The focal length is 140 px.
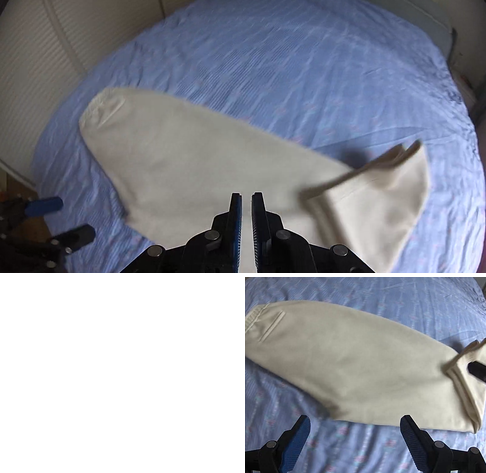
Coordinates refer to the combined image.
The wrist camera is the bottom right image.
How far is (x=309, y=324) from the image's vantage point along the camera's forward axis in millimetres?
302

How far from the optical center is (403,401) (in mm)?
291

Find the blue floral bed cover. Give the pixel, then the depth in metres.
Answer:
[356, 280], 0.403 metres

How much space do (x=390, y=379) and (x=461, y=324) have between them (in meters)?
0.445

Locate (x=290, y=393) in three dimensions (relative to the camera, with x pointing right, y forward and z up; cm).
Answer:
(-15.8, 26.1, -3.8)

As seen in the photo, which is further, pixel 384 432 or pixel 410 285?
pixel 410 285

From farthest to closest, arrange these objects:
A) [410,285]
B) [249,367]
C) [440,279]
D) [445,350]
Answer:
[440,279] → [410,285] → [445,350] → [249,367]

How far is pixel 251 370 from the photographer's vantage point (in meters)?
0.255

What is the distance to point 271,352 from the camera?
25.6cm

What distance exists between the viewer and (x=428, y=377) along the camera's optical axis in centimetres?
32.3

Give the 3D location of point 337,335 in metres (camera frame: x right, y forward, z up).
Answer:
(-0.064, 0.308, 0.092)

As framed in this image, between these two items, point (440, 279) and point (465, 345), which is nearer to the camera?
point (465, 345)

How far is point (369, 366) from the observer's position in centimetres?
30.1

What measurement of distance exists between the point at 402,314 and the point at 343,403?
30.7 cm

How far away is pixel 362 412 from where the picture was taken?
10.24 inches

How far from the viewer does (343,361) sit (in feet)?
0.954

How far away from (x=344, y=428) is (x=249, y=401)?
9.18 inches

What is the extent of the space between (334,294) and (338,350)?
207 mm
